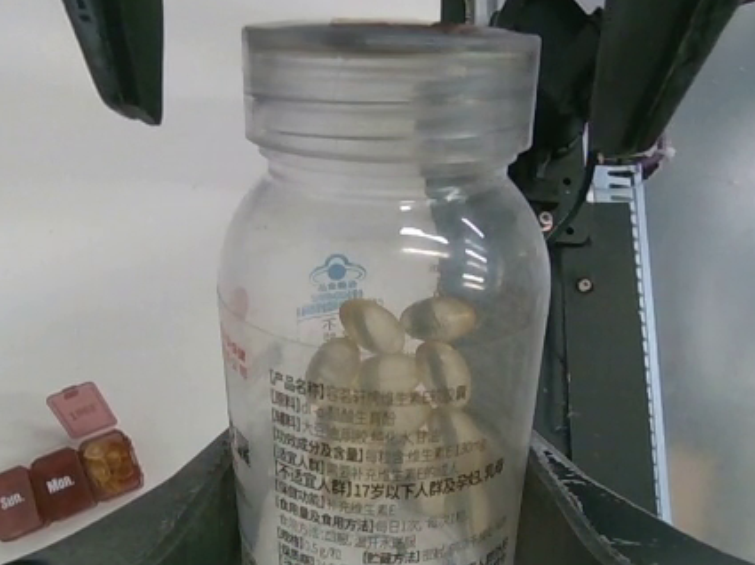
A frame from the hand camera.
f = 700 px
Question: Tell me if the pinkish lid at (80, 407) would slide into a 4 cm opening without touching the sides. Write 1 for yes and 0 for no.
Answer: 1

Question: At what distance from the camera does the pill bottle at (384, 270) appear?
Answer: 9.2 cm

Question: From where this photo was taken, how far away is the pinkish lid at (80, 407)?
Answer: 40.2 cm

